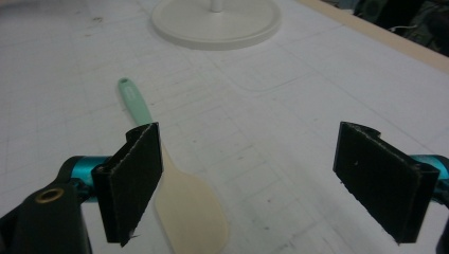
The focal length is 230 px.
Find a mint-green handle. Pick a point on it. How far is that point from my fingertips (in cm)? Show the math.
Where the fingertips would meet: at (242, 144), depth ~ 11.2 cm
Mint-green handle: at (131, 96), depth ~ 24.4 cm
Ahead = object depth - fingertip depth = 24.4 - 11.2 = 13.2 cm
Right of the fingertips ~ -10.6 cm
Down from the fingertips ~ -4.1 cm
Straight-line distance = sqrt(ahead**2 + right**2 + down**2) = sqrt(13.2**2 + (-10.6)**2 + (-4.1)**2) = 17.4 cm
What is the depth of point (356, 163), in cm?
8.8
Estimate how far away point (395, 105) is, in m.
0.24
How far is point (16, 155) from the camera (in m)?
0.20
